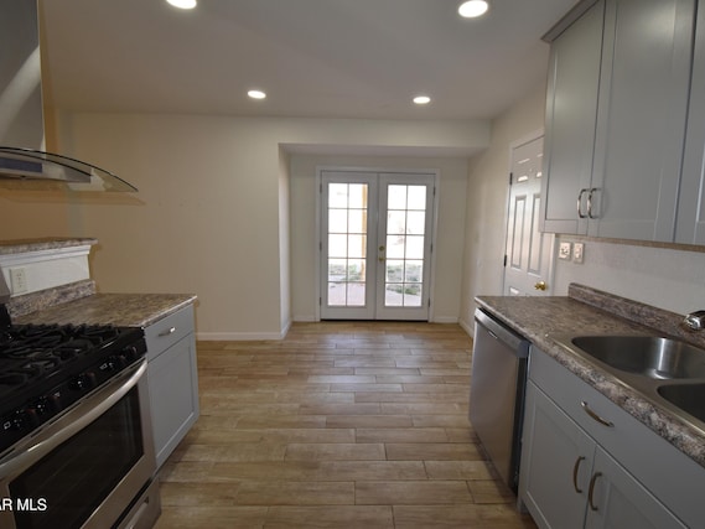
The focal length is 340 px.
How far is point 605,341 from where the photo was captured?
58.7 inches

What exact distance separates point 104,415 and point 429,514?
1.55 m

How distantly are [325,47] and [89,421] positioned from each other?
229 cm

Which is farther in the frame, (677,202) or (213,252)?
(213,252)

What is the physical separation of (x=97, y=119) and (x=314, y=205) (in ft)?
8.18

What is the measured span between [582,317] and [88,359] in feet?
7.43

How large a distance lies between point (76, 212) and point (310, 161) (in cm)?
269

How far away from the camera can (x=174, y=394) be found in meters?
1.97

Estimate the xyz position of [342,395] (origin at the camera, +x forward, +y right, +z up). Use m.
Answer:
(2.80, -0.08, -1.08)

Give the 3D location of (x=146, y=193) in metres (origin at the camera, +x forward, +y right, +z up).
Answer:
(3.78, -2.27, 0.78)

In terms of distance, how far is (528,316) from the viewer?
177 centimetres

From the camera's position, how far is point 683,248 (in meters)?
1.43

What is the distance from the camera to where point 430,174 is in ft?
14.6

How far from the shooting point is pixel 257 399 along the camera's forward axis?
2753 mm

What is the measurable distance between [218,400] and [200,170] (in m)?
2.44

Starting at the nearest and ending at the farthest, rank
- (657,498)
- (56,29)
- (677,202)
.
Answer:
1. (657,498)
2. (677,202)
3. (56,29)

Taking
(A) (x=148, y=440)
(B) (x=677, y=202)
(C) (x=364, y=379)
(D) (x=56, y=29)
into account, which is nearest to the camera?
(B) (x=677, y=202)

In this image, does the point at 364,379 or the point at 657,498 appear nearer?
the point at 657,498

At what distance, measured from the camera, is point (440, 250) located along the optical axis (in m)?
4.62

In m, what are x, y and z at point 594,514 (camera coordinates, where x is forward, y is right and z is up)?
(1.13, 0.81, -0.84)

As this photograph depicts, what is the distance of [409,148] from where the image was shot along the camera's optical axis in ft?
12.5

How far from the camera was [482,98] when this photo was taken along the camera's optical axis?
9.80 ft
